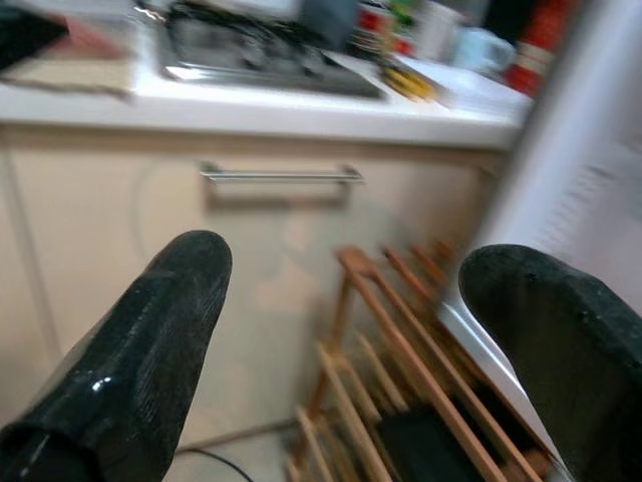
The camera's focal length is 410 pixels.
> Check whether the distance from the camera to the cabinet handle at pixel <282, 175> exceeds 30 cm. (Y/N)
Y
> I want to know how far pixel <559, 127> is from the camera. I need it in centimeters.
The distance from the camera to pixel <559, 127> is 31.6 cm.
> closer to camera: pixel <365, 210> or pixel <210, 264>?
Between pixel <365, 210> and pixel <210, 264>, the lens is nearest to pixel <210, 264>.
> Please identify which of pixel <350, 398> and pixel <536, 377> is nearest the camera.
Looking at pixel <350, 398> and pixel <536, 377>, the camera sits closer to pixel <536, 377>.
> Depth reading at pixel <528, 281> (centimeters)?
In this image, the depth of pixel <528, 281> is roughly 8.1 cm.
